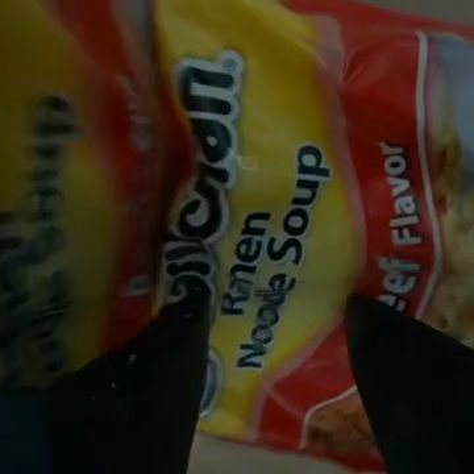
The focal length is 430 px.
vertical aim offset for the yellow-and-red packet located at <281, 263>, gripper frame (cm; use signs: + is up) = 1.5
